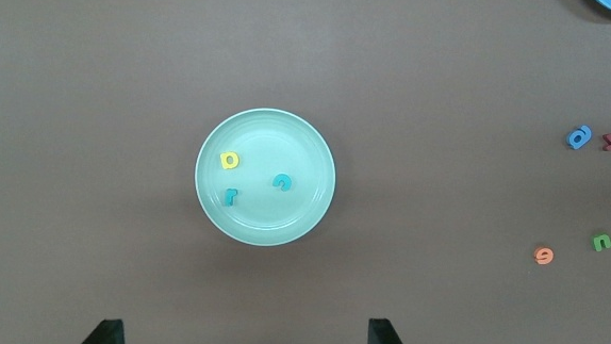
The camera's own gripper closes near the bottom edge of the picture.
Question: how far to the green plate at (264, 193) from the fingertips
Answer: 44.3cm

